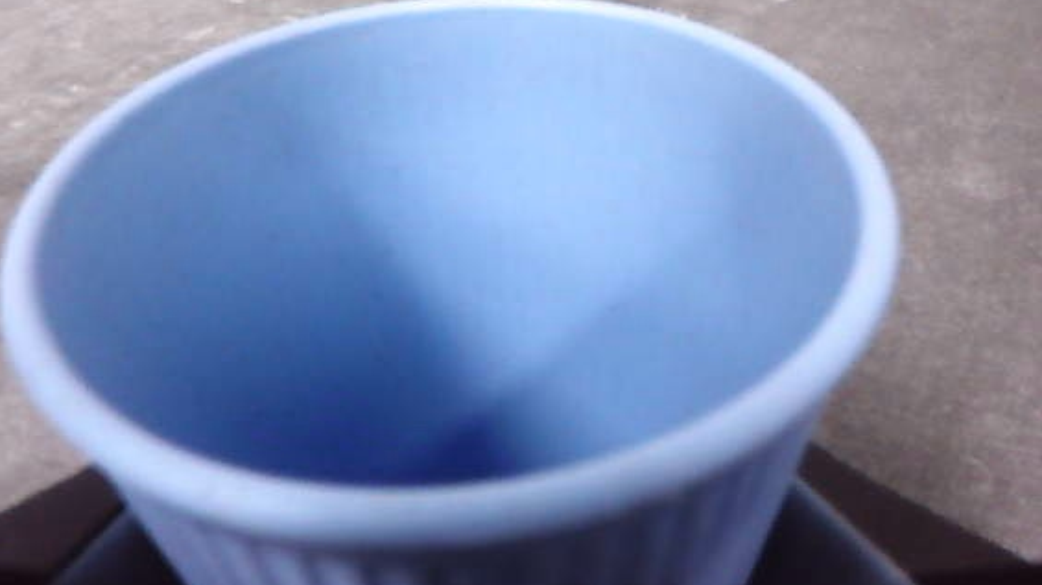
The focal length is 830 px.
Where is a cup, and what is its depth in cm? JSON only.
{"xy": [443, 312], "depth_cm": 12.6}
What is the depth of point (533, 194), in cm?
11.5
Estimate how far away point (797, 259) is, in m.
0.082
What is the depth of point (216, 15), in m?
0.411
